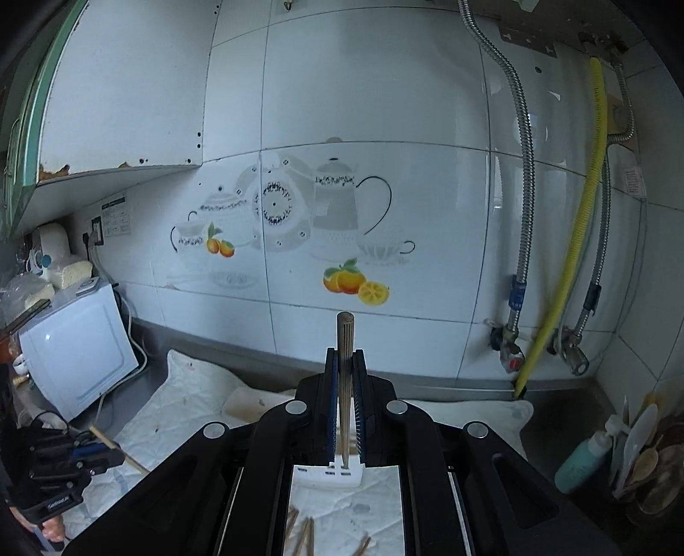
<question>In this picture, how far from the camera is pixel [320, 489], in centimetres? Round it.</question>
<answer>It's about 32 cm away.</answer>
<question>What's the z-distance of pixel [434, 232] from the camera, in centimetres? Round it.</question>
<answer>34 cm, roughly.</answer>
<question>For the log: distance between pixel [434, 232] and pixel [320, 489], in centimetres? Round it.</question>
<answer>~42 cm</answer>
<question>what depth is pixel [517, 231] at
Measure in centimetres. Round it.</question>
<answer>About 30 cm.</answer>
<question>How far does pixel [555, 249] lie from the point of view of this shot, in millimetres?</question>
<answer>It's about 288 mm away.</answer>
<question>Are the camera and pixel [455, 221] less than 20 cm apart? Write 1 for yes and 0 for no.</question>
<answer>0</answer>
